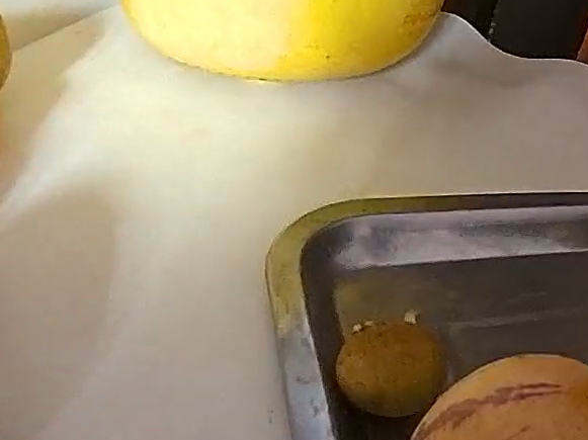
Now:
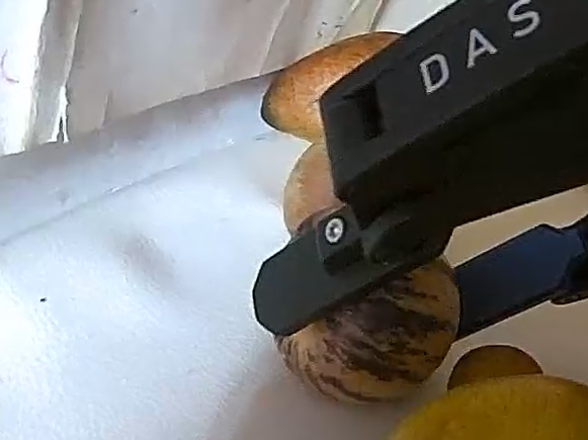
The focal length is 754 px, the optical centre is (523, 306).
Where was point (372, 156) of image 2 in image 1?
moved
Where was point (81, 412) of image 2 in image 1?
out of view
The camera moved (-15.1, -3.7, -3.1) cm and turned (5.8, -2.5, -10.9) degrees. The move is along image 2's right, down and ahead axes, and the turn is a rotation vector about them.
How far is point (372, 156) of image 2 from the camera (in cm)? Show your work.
Match in image 1: it moved, so can't triangulate
Depth ≈ 11.2 cm
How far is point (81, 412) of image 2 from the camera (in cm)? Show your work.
Match in image 1: out of view, so can't triangulate
Depth ≈ 15.0 cm
